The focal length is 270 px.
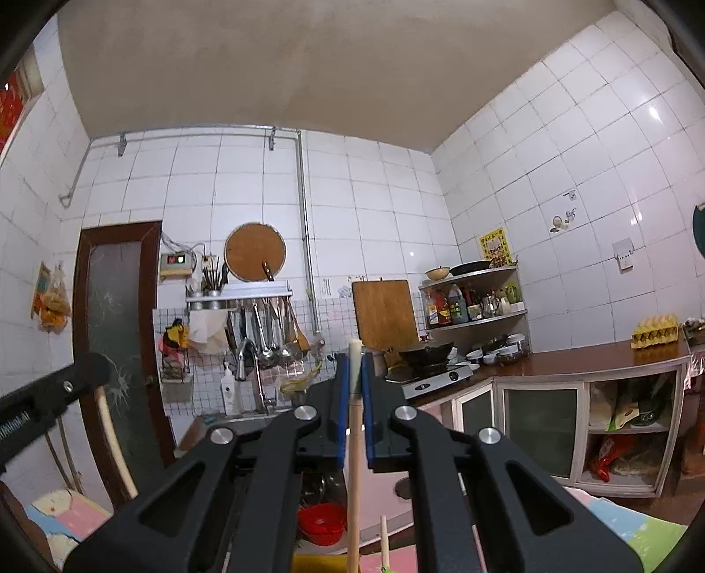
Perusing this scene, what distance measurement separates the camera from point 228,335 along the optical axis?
1301 mm

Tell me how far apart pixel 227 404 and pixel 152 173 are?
5.038ft

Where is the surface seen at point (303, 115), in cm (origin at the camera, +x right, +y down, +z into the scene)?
(-36.6, -129.2, 169.5)

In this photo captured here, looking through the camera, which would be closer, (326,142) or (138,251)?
(138,251)

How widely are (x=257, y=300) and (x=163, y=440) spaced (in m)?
1.002

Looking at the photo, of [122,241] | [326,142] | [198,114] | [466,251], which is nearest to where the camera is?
[122,241]

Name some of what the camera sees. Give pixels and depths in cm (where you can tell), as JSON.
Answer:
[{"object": "yellow holder", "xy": [321, 563]}, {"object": "brown counter", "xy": [594, 357]}, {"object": "red bowl", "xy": [321, 522], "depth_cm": 86.5}]

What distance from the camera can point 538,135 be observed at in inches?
53.20

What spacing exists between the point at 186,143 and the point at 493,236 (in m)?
2.391

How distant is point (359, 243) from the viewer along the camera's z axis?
1.830 metres

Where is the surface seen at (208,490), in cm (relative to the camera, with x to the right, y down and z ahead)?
(-3.5, 4.8, 4.5)

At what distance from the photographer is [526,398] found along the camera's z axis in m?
1.087

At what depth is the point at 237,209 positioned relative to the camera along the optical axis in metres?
1.528

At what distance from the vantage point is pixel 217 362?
1.299 metres

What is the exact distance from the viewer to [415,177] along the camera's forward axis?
2.240m

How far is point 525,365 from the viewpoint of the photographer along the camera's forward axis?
1309 mm

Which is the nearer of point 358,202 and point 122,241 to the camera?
point 122,241

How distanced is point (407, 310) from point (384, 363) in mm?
665
